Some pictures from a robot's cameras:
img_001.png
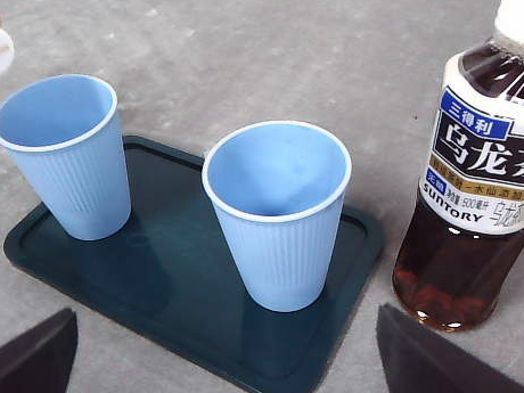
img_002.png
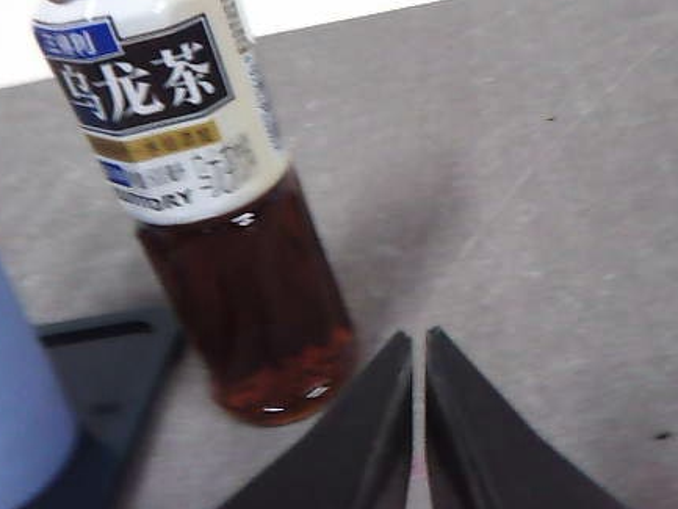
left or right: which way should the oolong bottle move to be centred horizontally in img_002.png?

Right.

